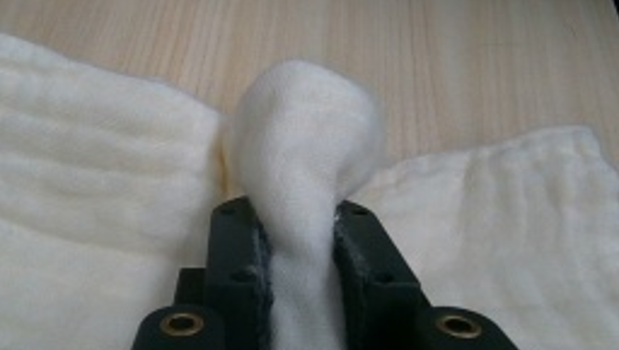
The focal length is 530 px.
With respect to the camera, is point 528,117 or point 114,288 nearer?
point 114,288

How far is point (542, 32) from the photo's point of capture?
191 millimetres

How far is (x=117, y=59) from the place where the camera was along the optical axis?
0.137 metres

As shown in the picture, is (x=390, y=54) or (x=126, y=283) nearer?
(x=126, y=283)

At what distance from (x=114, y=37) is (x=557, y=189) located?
0.127m

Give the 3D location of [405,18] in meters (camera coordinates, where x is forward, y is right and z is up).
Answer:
(0.177, 0.030, 0.050)

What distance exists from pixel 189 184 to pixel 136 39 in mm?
63

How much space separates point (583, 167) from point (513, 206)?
0.085 feet

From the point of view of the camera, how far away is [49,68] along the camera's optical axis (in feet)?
0.366

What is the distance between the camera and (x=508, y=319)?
10.3 cm

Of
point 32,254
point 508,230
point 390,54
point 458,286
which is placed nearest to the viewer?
point 32,254

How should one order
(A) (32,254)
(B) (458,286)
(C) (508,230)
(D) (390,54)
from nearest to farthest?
(A) (32,254) < (B) (458,286) < (C) (508,230) < (D) (390,54)

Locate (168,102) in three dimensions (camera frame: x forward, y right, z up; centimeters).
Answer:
(11.5, -3.2, 1.6)

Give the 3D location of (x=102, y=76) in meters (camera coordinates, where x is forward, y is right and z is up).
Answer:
(0.118, -0.048, 0.023)

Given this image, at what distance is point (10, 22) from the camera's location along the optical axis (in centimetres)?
13.4

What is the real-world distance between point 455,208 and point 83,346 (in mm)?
97

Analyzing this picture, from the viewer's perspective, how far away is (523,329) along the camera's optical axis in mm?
103

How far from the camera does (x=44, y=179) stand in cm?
9.0

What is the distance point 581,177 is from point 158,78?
0.117m

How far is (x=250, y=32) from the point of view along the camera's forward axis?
15.5 cm

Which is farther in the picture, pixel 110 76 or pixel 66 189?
pixel 110 76

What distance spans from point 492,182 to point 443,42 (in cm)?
5.2

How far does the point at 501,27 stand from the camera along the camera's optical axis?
0.186 meters
